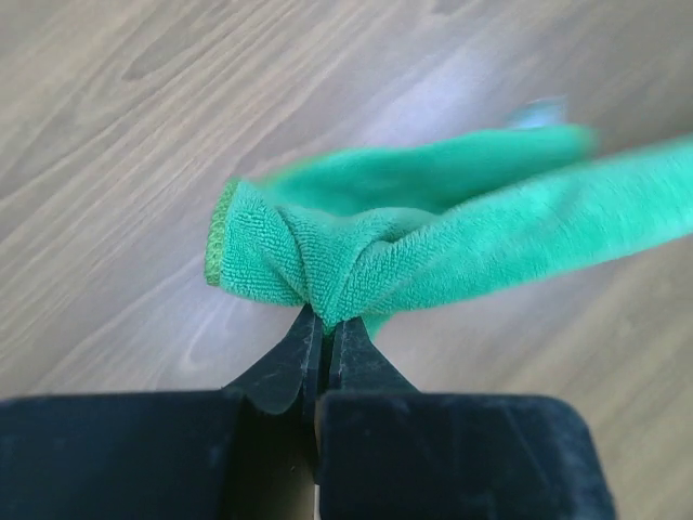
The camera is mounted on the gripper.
(1) How far is point <493, 362> beyond point <577, 223> as seen from the camera?
Solution: Looks like 0.155 m.
(2) Depth estimate for point <296, 85>, please.
Solution: I'd say 0.293 m.
(3) How far is point <394, 168> from me, looking through this camera?
Solution: 0.278 m.
(4) What's the 3D distance point <577, 223> to point <423, 195>?
Solution: About 0.126 m apart.
(5) camera to point <417, 327> distance pls
Solution: Around 0.314 m.
(6) Distance of point <423, 195> from the lens?
Solution: Around 0.283 m.
(7) distance camera point <56, 44>
Solution: 0.273 m or so.
